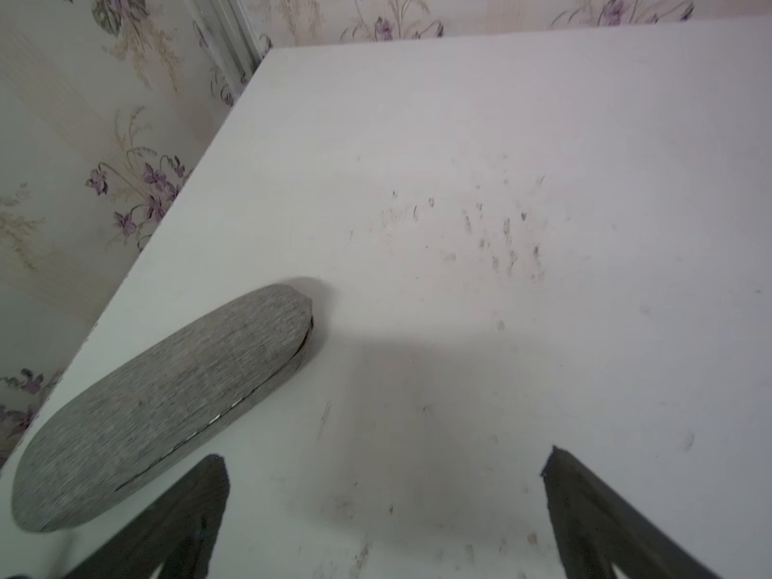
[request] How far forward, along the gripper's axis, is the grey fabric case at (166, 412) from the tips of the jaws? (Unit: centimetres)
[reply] Approx. 5.7 centimeters
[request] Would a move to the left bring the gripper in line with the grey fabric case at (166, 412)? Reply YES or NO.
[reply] YES
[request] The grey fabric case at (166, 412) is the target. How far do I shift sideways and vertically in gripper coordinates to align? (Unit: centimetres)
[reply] Left: 11.3 centimeters and down: 3.9 centimeters
